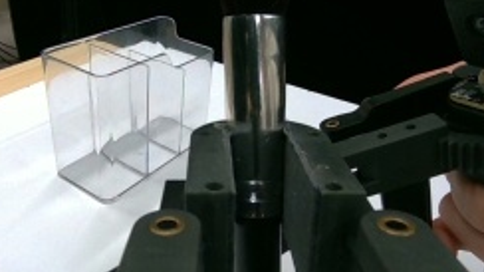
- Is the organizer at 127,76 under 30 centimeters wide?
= Yes.
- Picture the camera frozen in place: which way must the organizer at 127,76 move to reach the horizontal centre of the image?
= right
